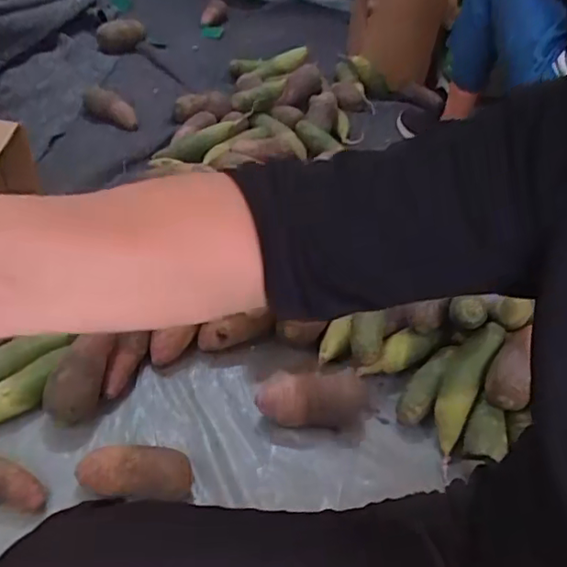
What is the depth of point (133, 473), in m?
0.71
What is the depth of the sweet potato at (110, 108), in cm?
138.0
